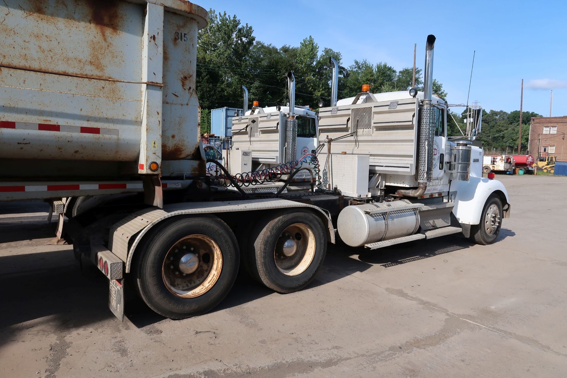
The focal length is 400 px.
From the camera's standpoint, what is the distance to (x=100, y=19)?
3.58 meters

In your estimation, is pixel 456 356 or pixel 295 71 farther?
pixel 295 71

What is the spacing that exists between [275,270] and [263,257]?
0.89 ft

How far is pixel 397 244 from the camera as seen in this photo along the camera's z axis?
7.56 m

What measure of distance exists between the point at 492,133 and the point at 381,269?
7050 cm

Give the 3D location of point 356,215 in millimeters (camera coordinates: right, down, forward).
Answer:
(1099, 397, 5984)

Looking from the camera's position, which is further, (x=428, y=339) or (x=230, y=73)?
(x=230, y=73)

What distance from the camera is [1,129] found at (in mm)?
3168

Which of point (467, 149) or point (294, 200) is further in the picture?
point (467, 149)

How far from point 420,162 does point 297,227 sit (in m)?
2.73

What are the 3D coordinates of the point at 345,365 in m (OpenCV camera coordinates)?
(0.53, 1.50, 3.38)

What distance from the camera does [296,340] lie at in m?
3.79

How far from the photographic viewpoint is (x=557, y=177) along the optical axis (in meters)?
34.4

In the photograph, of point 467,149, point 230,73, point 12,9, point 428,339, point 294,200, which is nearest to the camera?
point 12,9

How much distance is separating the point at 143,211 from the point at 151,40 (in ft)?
5.65

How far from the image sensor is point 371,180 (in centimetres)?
726

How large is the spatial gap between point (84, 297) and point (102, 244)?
82 cm

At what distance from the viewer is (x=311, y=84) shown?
3206 cm

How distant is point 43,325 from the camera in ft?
12.8

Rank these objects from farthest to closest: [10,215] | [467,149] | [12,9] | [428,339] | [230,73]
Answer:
1. [230,73]
2. [10,215]
3. [467,149]
4. [428,339]
5. [12,9]

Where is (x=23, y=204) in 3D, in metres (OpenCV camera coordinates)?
(-6.94, 0.42, 10.61)

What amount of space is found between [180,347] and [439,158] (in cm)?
548

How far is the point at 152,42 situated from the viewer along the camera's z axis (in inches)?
148
